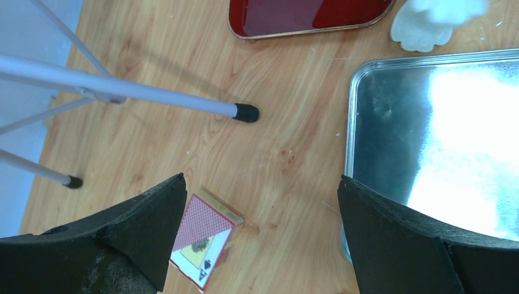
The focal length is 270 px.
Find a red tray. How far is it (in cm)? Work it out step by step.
Pixel: (262, 18)
Edges: (229, 19), (379, 19)
Size in pixels = 379 − 229 = 150 px
True size ≈ 15.7 cm
Distance from the camera = focal length × true size / size in pixels = 270 × 15.7 / 150 = 28.3 cm
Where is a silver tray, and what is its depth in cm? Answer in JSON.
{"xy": [433, 143], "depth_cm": 21.9}
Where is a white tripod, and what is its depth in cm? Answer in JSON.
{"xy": [103, 88], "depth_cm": 20.6}
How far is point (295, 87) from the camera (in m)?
0.272
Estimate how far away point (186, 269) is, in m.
0.303
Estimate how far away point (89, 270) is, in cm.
6.5
